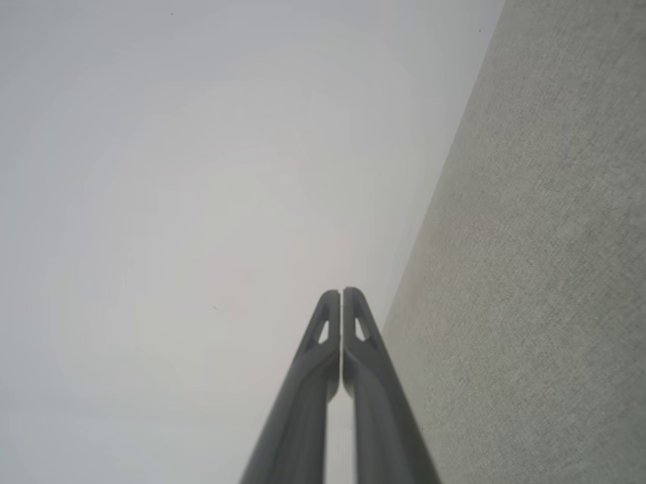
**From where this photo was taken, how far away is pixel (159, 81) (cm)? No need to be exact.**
48 centimetres

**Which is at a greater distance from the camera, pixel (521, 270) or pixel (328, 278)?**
pixel (328, 278)

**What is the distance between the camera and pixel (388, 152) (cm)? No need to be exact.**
57 centimetres

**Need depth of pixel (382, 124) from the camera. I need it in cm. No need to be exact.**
55 centimetres

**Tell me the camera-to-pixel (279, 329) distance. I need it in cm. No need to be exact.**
72 centimetres

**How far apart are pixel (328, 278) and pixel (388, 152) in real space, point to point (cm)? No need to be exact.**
28 centimetres

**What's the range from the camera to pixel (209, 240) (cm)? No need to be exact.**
60 centimetres

